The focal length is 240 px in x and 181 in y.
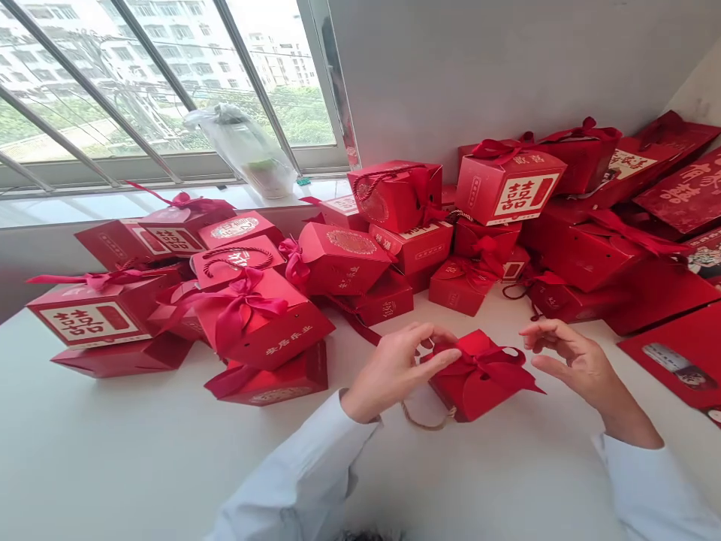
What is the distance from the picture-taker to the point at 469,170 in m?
0.292

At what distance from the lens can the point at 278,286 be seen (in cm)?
28.1

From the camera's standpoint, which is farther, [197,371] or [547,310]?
[197,371]

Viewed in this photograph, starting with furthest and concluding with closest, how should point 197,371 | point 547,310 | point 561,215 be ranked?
point 197,371, point 547,310, point 561,215

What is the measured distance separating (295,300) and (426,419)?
0.254 metres

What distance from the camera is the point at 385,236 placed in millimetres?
348

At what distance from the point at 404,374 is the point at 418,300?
0.798ft

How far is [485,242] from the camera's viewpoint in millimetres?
301

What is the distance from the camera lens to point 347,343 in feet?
1.470

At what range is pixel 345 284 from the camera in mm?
322

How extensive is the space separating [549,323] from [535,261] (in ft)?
0.663

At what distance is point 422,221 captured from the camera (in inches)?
12.67

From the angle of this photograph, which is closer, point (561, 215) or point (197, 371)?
point (561, 215)

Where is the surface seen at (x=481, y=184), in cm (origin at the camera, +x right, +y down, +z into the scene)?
(15.3, -14.6, 28.1)

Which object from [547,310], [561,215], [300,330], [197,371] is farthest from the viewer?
[197,371]

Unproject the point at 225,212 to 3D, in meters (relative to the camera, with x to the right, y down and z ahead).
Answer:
(-0.219, -0.127, 0.447)

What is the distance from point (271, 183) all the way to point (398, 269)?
32.8 cm

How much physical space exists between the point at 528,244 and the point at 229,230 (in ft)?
1.576

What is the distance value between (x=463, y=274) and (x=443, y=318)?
117 mm

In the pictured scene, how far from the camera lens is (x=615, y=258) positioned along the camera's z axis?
0.774 ft

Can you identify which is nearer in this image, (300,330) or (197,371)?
(300,330)

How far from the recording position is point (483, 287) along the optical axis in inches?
13.11

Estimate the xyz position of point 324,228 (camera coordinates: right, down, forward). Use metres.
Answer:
(-0.045, -0.073, 0.324)
